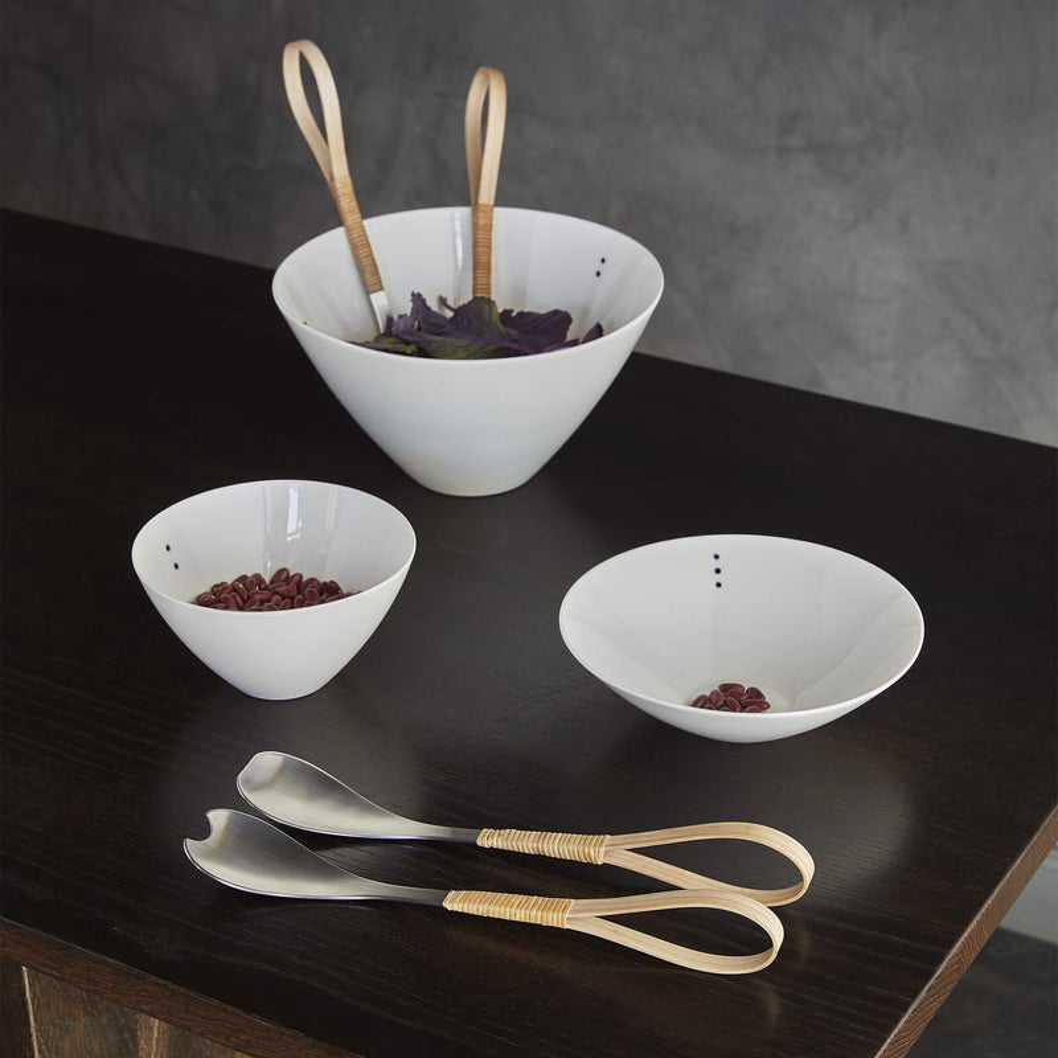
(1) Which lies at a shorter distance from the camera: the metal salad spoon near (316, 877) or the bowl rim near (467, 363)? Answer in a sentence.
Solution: The metal salad spoon is closer.
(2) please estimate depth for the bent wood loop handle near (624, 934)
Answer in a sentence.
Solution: I'd say 36.2 in.
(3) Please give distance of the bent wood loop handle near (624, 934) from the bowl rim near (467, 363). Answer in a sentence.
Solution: It comes to 14.7 in.
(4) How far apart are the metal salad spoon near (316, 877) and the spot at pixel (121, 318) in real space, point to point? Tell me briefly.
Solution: About 27.8 in, straight-line.
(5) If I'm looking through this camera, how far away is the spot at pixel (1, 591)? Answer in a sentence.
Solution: The spot at pixel (1, 591) sits about 46.1 in away.
